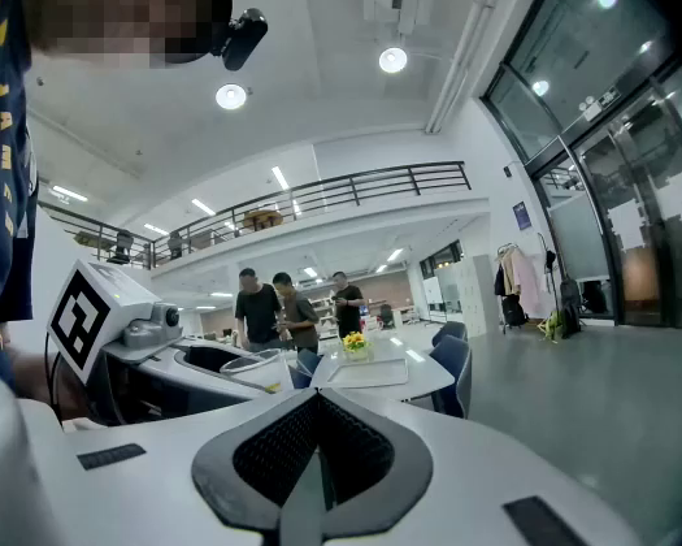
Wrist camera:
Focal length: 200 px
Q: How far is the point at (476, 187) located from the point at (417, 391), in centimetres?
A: roughly 487.6 centimetres
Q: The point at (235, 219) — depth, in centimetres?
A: Looks like 391.5 centimetres.
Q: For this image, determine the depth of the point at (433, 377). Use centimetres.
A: Its depth is about 72.7 centimetres.
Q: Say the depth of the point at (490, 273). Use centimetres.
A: Roughly 392.0 centimetres from the viewpoint.
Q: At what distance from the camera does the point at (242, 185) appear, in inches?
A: About 217.9 inches.
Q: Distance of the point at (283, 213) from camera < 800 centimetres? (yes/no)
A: Yes
